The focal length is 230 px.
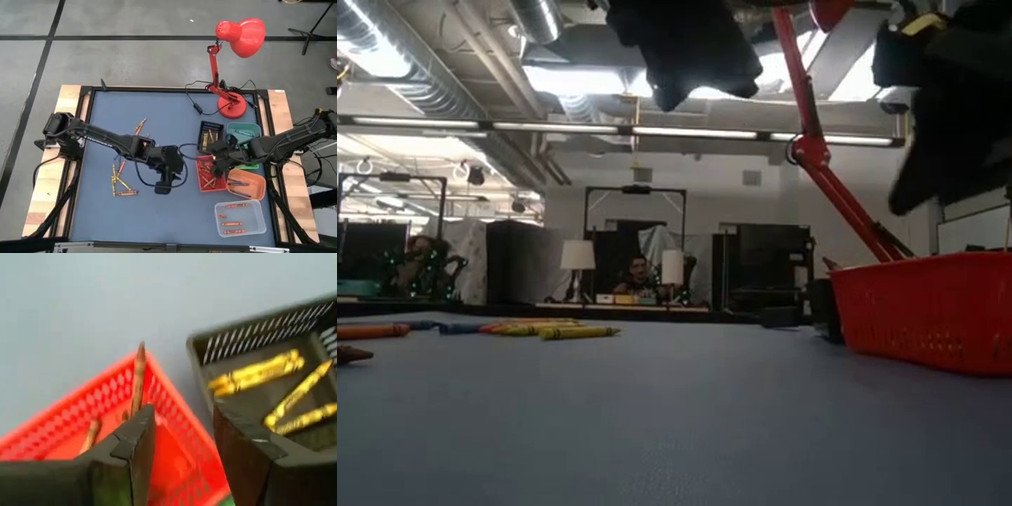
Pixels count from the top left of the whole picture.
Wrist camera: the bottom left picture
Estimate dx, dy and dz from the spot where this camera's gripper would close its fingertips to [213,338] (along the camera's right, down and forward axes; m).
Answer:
(0.029, -0.050, 0.072)

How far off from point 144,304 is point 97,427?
0.438ft

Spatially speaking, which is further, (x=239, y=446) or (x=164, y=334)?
(x=164, y=334)

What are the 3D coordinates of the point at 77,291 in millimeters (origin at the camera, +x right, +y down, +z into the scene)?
(-98, -94, 241)

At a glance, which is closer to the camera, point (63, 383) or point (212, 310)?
point (63, 383)

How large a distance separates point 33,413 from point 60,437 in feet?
0.14

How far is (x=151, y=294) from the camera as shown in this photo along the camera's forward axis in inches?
9.56

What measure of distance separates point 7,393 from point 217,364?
20.4 cm

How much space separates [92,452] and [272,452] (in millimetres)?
49

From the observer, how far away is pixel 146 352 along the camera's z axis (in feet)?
0.54

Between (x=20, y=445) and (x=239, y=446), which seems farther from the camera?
(x=20, y=445)

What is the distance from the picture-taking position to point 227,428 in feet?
0.29

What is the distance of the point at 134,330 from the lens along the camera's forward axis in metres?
0.23

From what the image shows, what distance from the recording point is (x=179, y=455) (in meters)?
0.20

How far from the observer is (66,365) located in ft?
0.72

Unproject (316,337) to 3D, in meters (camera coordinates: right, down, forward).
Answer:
(0.148, -0.042, 0.231)

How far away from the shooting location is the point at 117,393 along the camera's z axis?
191 mm

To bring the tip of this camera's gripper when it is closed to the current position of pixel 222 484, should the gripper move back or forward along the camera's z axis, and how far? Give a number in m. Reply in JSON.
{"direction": "forward", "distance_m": 0.039}

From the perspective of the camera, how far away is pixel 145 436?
75 mm

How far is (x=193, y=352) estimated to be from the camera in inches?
6.71

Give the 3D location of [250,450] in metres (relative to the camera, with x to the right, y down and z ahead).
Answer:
(0.025, 0.022, 0.070)

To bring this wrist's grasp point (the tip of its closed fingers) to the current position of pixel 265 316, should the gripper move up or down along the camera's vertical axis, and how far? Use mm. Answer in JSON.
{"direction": "up", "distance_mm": 67}

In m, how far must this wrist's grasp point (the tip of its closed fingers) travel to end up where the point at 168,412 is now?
0.08

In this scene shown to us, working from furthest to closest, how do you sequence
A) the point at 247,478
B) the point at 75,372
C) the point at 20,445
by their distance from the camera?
the point at 75,372
the point at 20,445
the point at 247,478

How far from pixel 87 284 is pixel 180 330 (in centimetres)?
11.4

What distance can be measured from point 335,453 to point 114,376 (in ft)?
0.53

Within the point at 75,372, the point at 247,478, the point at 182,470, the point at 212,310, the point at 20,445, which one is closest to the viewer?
the point at 247,478
